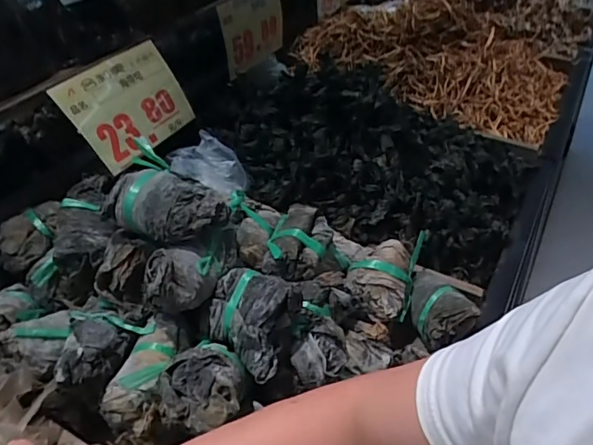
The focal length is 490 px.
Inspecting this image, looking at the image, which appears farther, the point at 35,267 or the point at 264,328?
the point at 35,267

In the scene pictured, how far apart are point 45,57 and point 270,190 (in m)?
0.361

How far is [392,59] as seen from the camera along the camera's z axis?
3.120 ft

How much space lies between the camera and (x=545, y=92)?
0.958m

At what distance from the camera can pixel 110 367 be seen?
513 mm

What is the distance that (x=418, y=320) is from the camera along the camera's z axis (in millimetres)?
604

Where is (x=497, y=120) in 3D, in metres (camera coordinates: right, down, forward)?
(0.368, -0.187, 0.897)

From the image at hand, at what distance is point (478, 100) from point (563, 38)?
385 mm

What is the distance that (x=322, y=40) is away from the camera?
105.4cm

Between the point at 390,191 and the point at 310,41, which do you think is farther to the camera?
the point at 310,41

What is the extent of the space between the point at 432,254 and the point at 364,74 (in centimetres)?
31.7

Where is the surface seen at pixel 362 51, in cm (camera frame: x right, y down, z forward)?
(13.3, -34.6, 99.0)

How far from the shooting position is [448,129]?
0.860m

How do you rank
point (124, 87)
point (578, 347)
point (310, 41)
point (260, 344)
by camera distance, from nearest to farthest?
1. point (578, 347)
2. point (260, 344)
3. point (124, 87)
4. point (310, 41)

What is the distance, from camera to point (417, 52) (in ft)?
3.107

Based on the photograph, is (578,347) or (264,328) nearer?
(578,347)

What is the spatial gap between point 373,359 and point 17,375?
1.289ft

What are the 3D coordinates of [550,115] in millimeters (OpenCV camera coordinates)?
(479, -202, 923)

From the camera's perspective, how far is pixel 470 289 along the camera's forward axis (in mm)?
644

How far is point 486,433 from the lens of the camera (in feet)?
0.859

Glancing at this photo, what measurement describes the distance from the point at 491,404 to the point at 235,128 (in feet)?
2.117

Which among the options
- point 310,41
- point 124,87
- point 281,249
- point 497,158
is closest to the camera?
point 281,249
